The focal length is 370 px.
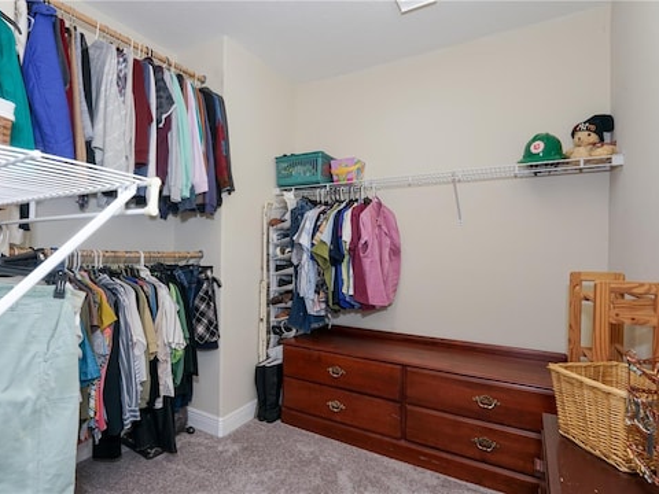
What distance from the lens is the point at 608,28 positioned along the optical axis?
7.12 feet

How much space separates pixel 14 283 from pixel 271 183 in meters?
2.04

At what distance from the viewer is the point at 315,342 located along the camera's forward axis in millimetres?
2473

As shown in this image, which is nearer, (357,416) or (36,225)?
(36,225)

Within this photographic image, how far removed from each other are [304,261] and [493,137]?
1.42 metres

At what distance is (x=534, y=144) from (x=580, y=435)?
1.59 meters

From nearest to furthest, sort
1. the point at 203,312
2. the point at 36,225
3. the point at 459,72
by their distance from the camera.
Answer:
the point at 36,225, the point at 203,312, the point at 459,72

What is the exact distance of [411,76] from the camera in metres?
2.68

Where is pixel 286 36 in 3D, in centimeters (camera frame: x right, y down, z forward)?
(-28, -133, 233)

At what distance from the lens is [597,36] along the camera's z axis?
2.20 m

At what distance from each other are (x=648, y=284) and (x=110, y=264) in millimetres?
2301

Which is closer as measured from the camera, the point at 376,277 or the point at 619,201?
the point at 619,201

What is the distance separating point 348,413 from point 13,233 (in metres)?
1.89

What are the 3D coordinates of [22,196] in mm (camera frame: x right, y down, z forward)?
(-881, -144, 996)

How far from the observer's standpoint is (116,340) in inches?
63.2

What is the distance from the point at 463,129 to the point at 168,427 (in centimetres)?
254

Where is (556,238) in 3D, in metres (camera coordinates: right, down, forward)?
(1.30, -0.05, 2.28)

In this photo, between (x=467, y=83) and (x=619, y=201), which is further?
(x=467, y=83)

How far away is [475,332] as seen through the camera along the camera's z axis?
2450 millimetres

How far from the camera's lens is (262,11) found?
2.07 metres

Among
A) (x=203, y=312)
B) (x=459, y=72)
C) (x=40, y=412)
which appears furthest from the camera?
(x=459, y=72)

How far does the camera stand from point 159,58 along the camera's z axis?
207cm

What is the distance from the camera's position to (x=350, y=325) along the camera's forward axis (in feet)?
9.21
